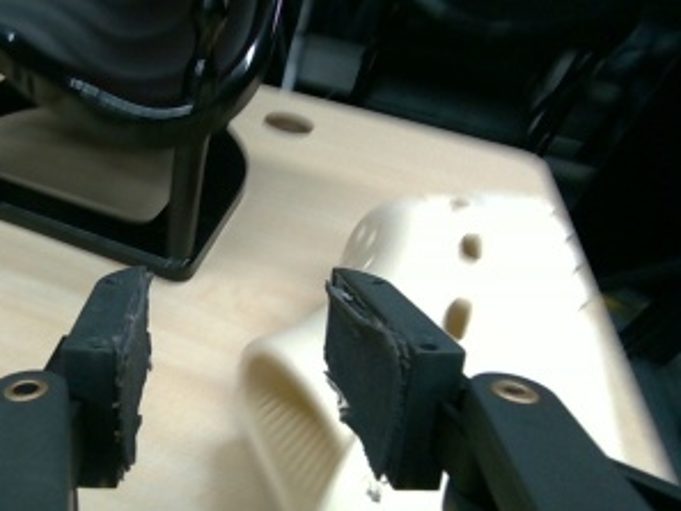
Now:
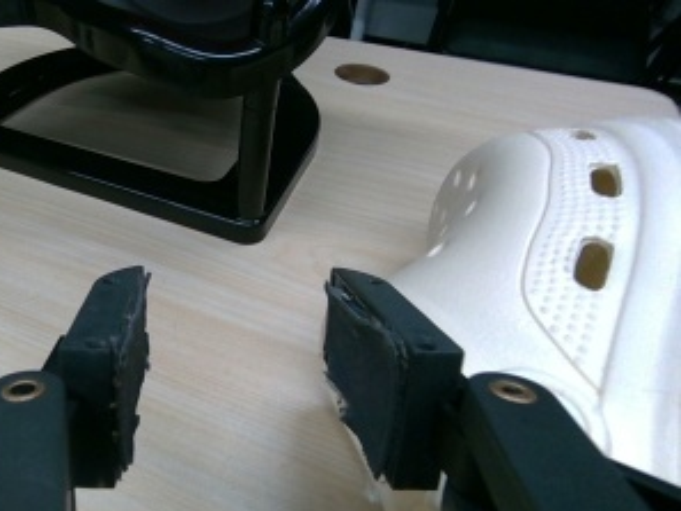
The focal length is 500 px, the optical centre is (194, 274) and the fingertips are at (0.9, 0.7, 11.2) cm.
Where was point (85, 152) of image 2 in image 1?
[20, 186]
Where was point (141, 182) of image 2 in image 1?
[75, 218]
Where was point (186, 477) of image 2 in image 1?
[110, 509]
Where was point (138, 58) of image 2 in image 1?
[78, 106]
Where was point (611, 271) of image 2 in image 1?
[469, 325]
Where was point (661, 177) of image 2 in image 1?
[515, 246]
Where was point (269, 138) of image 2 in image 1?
[198, 186]
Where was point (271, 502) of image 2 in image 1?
out of view
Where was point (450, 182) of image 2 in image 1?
[356, 235]
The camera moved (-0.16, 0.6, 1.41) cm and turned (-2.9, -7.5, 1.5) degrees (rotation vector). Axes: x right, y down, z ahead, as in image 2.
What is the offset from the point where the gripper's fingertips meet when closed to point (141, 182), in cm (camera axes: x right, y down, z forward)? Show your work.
Match in image 1: (75, 218)
Lens distortion: small
Corrected for the turn = (75, 218) rotated by (2.9, 7.5, -1.5) degrees = (140, 196)
Shift in y = 196 − 182 = 14 px
Pixels from centre = 196 − 274 = -78 px
Depth = (focal length × move down − pixels from centre × move ahead) / shift = (500 × 0.6 − (-78) × 1.41) / 14 = (300 − (-109.98)) / 14 = 409.98 / 14 = 29.3 cm
Right of the camera = (x − centre x) × depth / focal length = (141 − 194) × 29.3 / 500 = -3.1 cm
Down from the camera = (y − centre y) × depth / focal length = (182 − 274) × 29.3 / 500 = -5.4 cm
Offset = (right, down, depth) − fingertips = (-3.1, -5.4, 29.3) − (0.9, 0.7, 11.2) = (-4.0, -6.1, 18.1) cm
Would the fingertips close on that exact spot? no
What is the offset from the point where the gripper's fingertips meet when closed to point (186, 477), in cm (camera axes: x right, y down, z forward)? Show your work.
Match in image 1: (110, 509)
Lens distortion: small
Corrected for the turn = (110, 509) rotated by (2.9, 7.5, -1.5) degrees = (183, 477)
Shift in x = 183 − 186 = -3 px, too small to triangulate
Depth ≈ 18.6 cm
Right of the camera = (x − centre x) × depth / focal length = (186 − 194) × 18.6 / 500 = -0.3 cm
Down from the camera = (y − centre y) × depth / focal length = (477 − 274) × 18.6 / 500 = 7.6 cm
Offset = (right, down, depth) − fingertips = (-0.3, 7.6, 18.6) − (0.9, 0.7, 11.2) = (-1.2, 6.9, 7.4) cm
Would the fingertips close on that exact spot? no
